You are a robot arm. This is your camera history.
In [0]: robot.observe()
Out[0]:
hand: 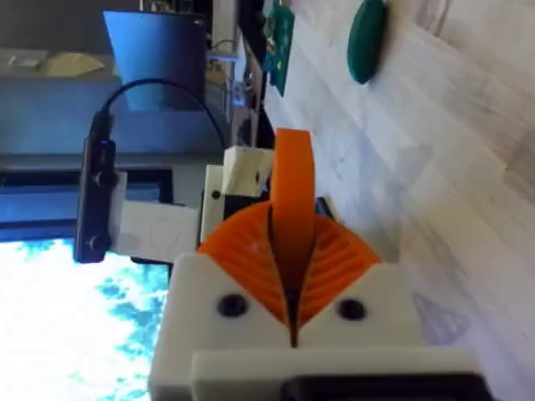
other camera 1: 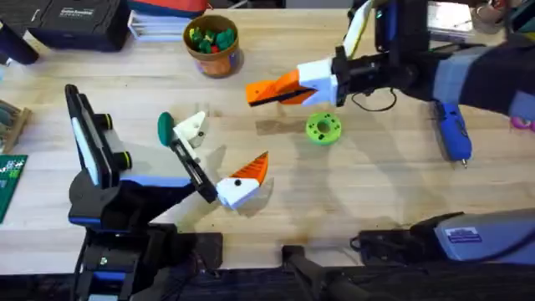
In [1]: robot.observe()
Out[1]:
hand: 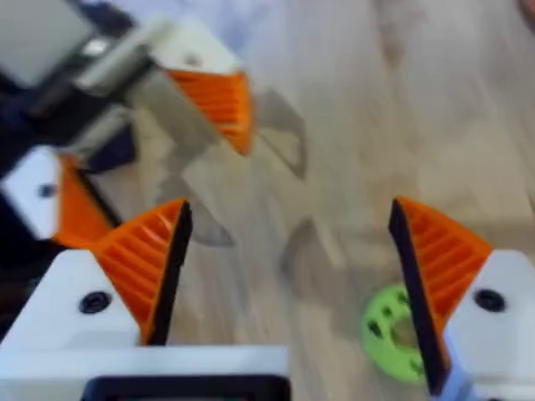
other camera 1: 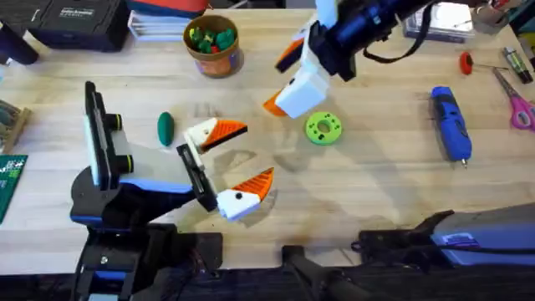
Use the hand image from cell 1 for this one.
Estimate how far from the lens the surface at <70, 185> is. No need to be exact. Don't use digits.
Twenty-eight centimetres.
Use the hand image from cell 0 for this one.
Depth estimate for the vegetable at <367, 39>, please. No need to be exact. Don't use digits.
Forty-two centimetres.
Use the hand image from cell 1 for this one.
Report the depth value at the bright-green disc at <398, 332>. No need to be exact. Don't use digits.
Thirty-eight centimetres.
